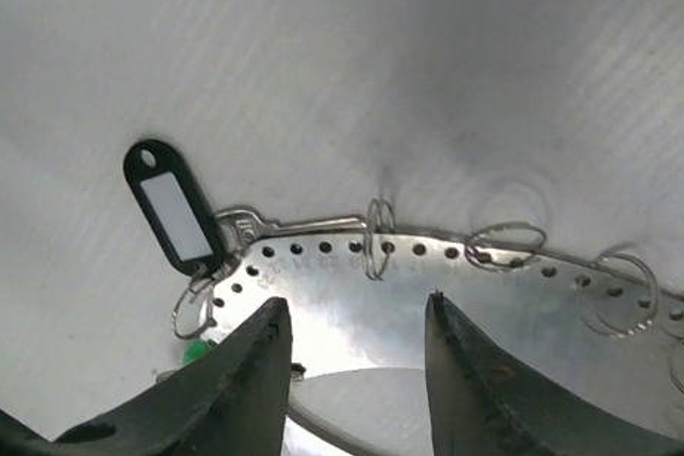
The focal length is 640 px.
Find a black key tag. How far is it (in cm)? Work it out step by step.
Position in the image: (159, 178)
Edge pixels: (141, 143), (209, 272)
Size in the image = √((209 − 141)² + (272 − 143)²) = 146 px
Actual size ≈ 4.7 cm
Distance from the camera = focal length × actual size / size in the image = 640 × 4.7 / 146 = 20.6 cm
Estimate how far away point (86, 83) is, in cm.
19.0
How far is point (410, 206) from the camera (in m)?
0.186
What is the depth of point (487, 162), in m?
0.174
